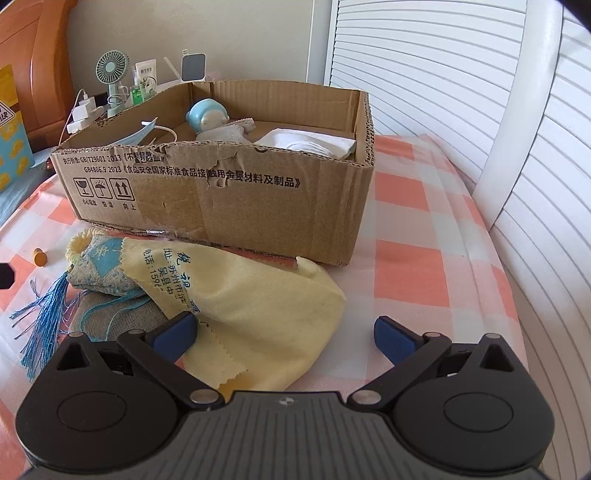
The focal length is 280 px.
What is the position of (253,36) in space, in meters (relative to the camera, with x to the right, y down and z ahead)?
(-0.116, -0.700, 0.685)

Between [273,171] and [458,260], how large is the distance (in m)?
0.16

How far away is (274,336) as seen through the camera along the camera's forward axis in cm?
13.5

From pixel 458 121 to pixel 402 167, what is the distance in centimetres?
15.9

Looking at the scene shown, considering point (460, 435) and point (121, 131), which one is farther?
point (121, 131)

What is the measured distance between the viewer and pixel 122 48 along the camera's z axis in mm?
589

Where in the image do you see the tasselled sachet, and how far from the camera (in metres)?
(100,270), 0.136 metres

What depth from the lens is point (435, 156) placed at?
334mm

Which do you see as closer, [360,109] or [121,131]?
[121,131]

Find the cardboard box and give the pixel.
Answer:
[222,196]

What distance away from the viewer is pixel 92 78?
0.62 m

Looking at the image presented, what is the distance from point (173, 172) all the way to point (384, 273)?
0.15 m

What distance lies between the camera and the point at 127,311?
135 mm

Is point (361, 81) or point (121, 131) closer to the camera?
point (121, 131)

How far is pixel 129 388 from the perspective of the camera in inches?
2.23

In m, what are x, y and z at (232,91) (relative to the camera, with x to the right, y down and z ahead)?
(-0.077, -0.222, 0.327)

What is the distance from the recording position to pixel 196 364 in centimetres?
12.7

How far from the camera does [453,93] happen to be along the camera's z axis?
31.5 cm

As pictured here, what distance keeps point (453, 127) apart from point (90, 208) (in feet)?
1.55

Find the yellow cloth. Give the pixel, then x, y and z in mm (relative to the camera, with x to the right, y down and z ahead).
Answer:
(259, 318), at (-15, 33, 139)
